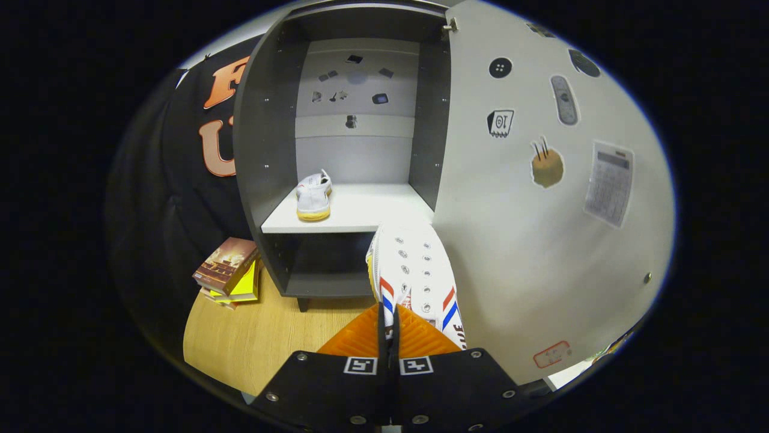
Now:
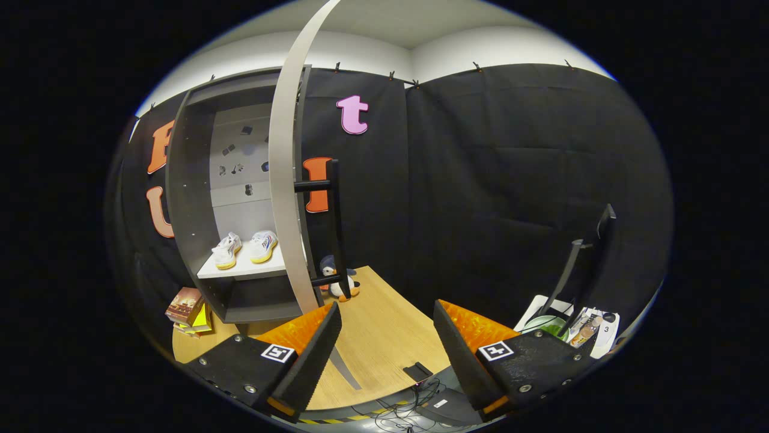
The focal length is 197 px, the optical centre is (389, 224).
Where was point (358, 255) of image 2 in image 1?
hidden
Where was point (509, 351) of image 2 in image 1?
on the gripper
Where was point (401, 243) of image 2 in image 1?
hidden
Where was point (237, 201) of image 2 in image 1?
[333, 133]
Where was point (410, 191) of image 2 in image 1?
hidden
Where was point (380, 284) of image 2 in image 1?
hidden
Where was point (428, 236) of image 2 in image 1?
hidden
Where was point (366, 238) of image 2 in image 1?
hidden
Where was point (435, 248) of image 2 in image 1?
hidden
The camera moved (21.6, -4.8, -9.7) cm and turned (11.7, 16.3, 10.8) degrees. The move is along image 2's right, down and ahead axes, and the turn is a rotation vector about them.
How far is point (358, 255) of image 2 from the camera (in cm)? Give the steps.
Match in image 1: hidden, so can't triangulate
Estimated depth ≈ 120.8 cm
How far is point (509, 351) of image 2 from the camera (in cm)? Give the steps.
Match in image 1: it moves with the camera, so can't triangulate
Estimated depth ≈ 5.8 cm
